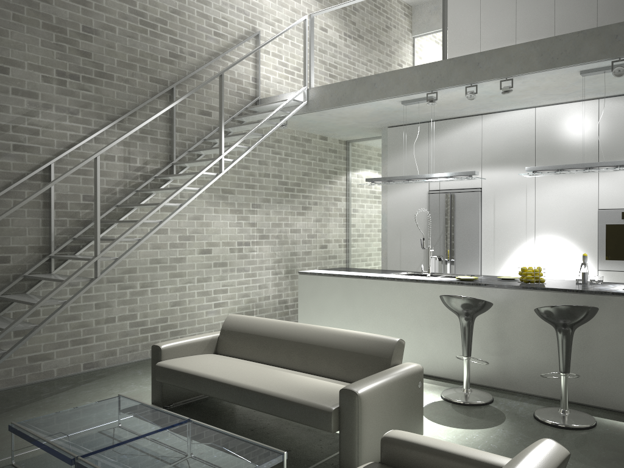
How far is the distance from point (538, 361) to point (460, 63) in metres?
3.07

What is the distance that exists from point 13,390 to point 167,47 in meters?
4.04

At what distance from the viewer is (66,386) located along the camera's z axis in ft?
16.8

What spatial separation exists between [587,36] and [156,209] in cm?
429

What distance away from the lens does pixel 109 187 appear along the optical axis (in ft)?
19.1

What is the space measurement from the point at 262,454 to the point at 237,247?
4505mm

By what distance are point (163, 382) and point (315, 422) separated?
168cm

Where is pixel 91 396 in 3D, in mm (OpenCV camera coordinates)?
(-1963, 1447, 4816)

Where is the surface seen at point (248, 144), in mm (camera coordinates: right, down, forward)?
(-873, -1224, 7411)

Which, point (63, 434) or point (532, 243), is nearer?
point (63, 434)

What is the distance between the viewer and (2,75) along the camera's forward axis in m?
4.98

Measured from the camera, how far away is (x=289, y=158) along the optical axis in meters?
8.07

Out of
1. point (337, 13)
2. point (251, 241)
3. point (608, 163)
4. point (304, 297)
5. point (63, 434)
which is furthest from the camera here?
point (337, 13)

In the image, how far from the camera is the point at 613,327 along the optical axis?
4.41 m

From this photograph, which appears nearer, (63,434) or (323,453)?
(63,434)

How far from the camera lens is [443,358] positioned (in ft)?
17.6

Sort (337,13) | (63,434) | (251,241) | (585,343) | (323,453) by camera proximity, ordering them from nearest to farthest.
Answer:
1. (63,434)
2. (323,453)
3. (585,343)
4. (251,241)
5. (337,13)

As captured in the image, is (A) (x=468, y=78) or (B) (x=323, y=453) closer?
(B) (x=323, y=453)

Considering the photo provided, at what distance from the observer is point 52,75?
5.34 meters

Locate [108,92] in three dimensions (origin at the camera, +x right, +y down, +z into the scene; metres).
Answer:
(-2.19, -1.51, 5.80)

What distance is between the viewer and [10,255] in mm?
5043

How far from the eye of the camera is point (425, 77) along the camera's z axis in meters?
5.90

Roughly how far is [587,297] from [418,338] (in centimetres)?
167
